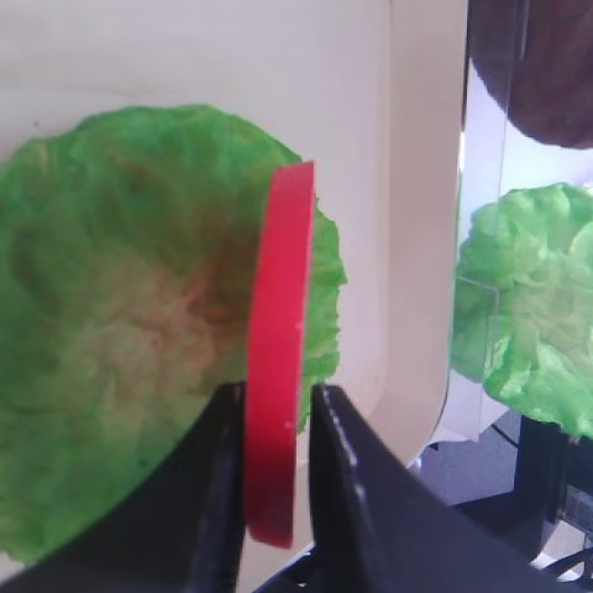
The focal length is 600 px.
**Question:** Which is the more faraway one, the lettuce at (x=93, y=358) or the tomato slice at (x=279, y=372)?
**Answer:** It would be the lettuce.

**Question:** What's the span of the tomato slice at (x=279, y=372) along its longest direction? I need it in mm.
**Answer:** Around 65 millimetres, longest side.

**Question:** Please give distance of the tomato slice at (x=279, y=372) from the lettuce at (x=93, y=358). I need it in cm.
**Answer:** It's about 6.7 centimetres.

